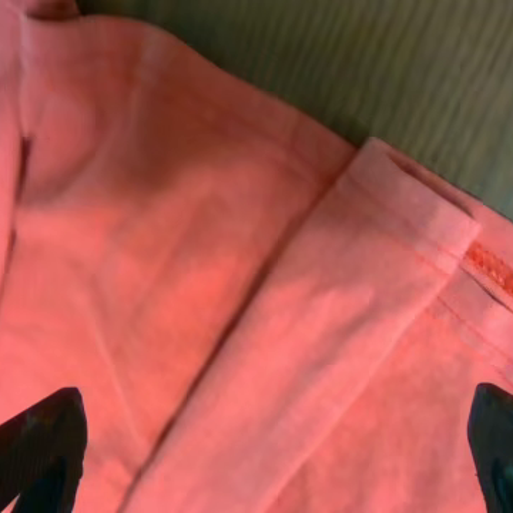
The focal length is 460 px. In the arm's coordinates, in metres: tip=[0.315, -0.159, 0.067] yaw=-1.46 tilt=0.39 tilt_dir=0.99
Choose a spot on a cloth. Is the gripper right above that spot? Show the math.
Cloth: at (215, 268)
Spot straight below the gripper: (337, 317)
Gap right in the picture ≈ -0.048 m
Gap up in the picture ≈ 0.013 m
Picture right, in the arm's axes = (cos(yaw), sin(yaw)) = (cos(-1.46), sin(-1.46)) = (0.111, -0.994)
Picture up, in the arm's axes = (-sin(yaw), cos(yaw)) = (0.994, 0.111)
Move = gap right · picture right + gap up · picture up = -0.048 · (0.111, -0.994) + 0.013 · (0.994, 0.111) = (0.008, 0.049) m
Target = tip + move = (0.315, -0.159) + (0.008, 0.049) = (0.323, -0.110) m
Distance to move = √(0.008² + 0.049²) = 0.050 m
Lined up (within 0.02 m)? 0.050 ≥ 0.02, so no
